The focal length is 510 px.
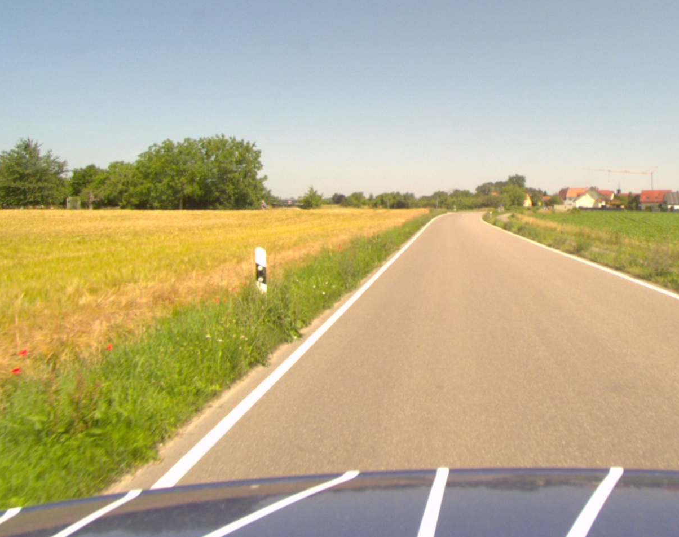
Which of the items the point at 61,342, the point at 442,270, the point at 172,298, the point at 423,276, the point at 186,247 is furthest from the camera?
the point at 186,247

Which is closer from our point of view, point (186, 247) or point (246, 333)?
point (246, 333)

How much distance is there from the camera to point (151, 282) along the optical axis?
439 inches

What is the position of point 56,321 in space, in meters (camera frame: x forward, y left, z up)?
(7.76, 3.54, -0.63)

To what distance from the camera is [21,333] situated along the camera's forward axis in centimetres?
733

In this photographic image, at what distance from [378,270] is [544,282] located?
15.4 ft

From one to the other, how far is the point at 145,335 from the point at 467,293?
5832mm

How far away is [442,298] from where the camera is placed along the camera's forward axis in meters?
9.29

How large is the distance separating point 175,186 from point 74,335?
68468mm

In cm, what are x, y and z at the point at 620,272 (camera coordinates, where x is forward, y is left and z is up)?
(1098, -662, -16)

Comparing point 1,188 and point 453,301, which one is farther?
point 1,188

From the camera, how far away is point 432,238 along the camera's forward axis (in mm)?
25313

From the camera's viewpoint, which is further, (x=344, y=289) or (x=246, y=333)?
(x=344, y=289)

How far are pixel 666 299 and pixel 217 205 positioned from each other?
67.0 meters

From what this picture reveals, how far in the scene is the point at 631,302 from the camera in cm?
790

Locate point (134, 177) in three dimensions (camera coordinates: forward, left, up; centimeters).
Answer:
(8202, 2849, 1372)

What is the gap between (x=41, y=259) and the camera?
17626 millimetres

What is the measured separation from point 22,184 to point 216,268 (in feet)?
201

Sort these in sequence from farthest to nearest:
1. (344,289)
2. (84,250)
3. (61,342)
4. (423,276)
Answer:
(84,250)
(423,276)
(344,289)
(61,342)

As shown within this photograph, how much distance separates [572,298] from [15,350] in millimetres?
7657

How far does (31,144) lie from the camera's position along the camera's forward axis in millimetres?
66589

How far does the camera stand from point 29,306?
9647mm

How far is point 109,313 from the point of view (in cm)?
805
